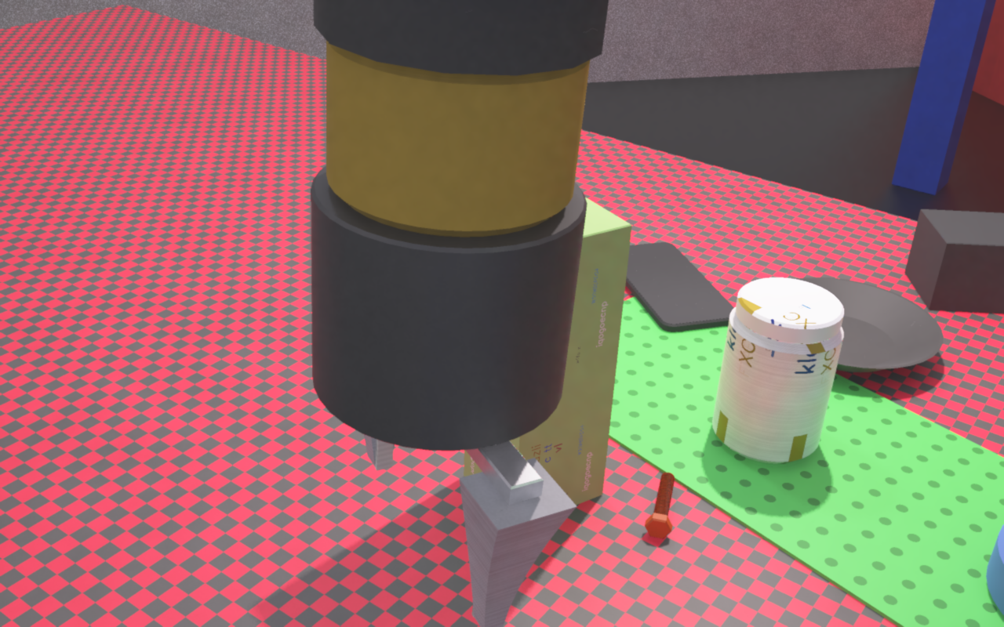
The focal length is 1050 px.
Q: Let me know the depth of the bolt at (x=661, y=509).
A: Approx. 70.5 centimetres
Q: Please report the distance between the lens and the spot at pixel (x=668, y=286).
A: Approx. 98.8 centimetres
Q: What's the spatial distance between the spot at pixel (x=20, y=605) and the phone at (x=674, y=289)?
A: Approx. 60.4 centimetres
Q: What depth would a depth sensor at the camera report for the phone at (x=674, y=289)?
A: Approx. 98.3 centimetres
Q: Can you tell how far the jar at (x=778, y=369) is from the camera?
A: Approx. 72.5 centimetres
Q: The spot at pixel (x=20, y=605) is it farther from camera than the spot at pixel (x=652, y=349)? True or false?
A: False
